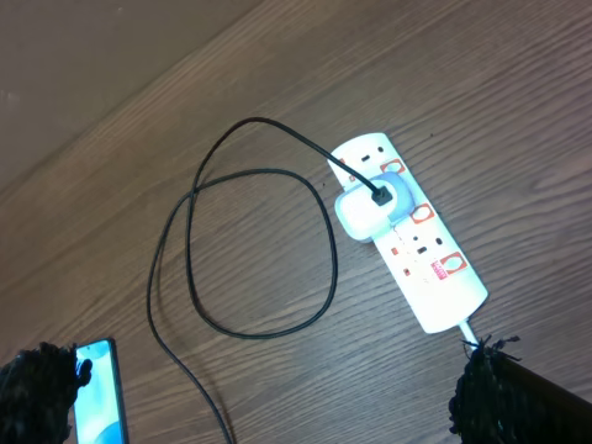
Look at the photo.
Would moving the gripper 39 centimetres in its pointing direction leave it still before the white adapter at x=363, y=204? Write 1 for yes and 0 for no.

0

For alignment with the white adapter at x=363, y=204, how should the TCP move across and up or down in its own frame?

8.2 centimetres to the right, then 7.0 centimetres down

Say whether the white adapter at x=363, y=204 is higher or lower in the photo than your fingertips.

higher

